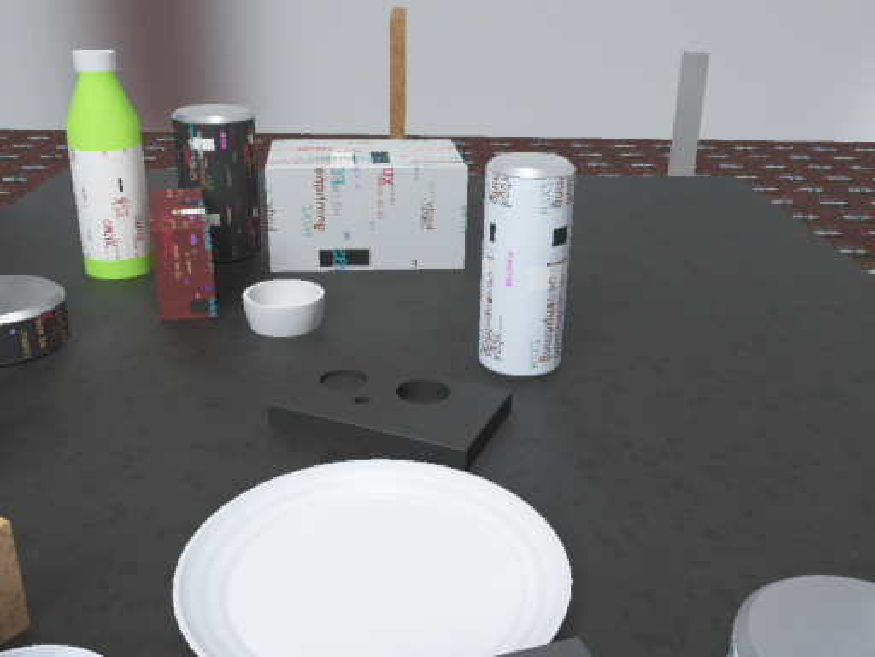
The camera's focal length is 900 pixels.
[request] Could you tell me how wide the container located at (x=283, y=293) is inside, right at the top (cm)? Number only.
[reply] 5
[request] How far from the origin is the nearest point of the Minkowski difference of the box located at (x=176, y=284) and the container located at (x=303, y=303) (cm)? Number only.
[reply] 2
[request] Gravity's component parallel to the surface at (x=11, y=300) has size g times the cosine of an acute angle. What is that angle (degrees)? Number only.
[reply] 90
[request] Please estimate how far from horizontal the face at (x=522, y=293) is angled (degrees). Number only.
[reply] 90
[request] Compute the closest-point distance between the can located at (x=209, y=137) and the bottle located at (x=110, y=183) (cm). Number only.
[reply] 3
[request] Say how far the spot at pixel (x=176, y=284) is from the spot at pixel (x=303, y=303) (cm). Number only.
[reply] 9
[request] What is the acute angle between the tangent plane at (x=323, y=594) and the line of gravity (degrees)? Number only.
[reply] 90
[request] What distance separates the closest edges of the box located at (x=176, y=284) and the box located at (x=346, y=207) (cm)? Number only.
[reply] 5
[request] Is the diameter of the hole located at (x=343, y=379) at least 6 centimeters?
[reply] No
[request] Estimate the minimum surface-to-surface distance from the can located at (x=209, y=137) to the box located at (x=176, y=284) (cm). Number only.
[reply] 1
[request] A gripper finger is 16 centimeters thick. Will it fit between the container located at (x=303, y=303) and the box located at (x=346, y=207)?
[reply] No
